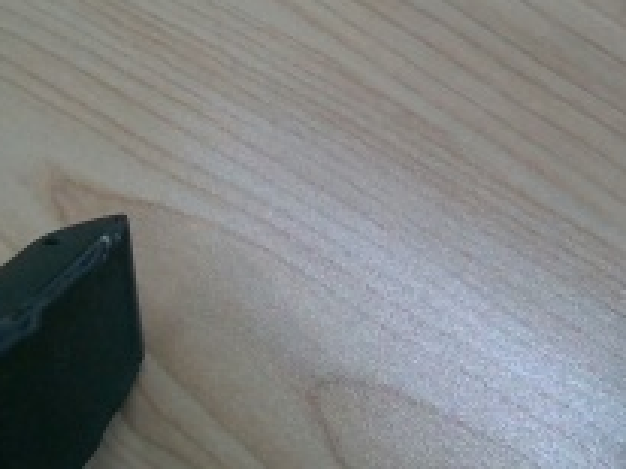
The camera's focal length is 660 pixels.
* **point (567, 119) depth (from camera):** 4.5 inches
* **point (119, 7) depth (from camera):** 5.3 inches
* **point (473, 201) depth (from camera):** 4.3 inches
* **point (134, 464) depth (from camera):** 3.8 inches
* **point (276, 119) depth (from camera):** 4.7 inches
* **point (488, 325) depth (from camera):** 3.9 inches
